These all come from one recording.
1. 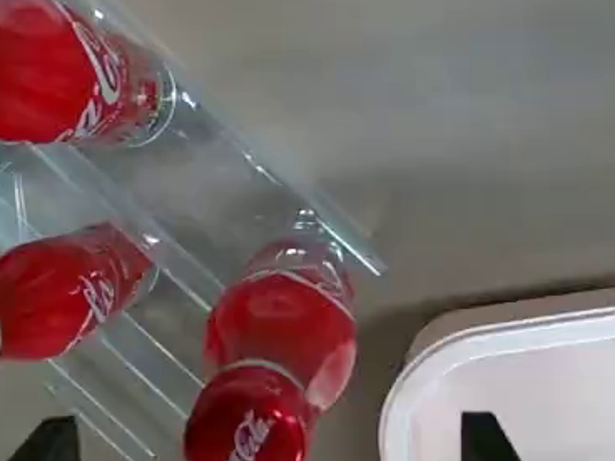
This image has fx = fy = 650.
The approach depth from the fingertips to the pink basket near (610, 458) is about 29.2 centimetres.
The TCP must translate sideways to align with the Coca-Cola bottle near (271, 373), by 0.1 centimetres to the left.
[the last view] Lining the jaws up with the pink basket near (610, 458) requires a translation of 22.4 centimetres to the right and 17.3 centimetres down.
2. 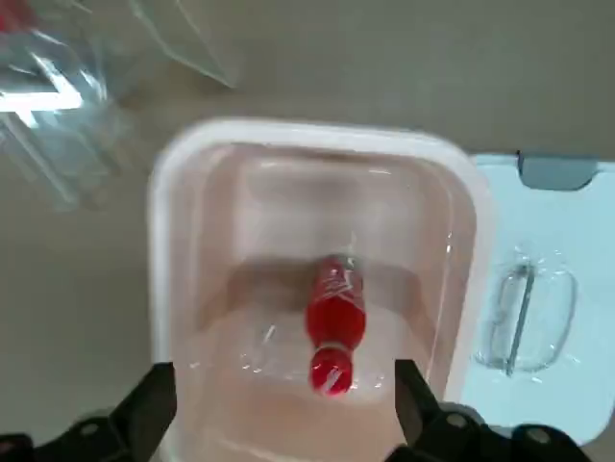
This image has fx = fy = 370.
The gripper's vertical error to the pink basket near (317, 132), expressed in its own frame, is 10.9 centimetres up.
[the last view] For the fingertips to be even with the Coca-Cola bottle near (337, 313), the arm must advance 13.3 centimetres.
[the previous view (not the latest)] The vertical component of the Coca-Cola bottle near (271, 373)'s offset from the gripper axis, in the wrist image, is 1.1 centimetres up.
